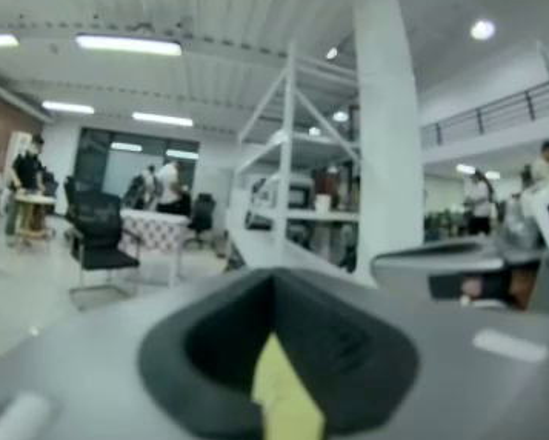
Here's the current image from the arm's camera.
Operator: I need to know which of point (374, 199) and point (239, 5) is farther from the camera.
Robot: point (239, 5)
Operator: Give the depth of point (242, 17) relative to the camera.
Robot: 1.73 m
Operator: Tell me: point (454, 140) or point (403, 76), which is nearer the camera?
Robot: point (403, 76)
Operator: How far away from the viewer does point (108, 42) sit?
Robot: 1.56 m
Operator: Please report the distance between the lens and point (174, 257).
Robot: 2.41 m
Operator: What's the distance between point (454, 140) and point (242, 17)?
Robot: 7.02 m
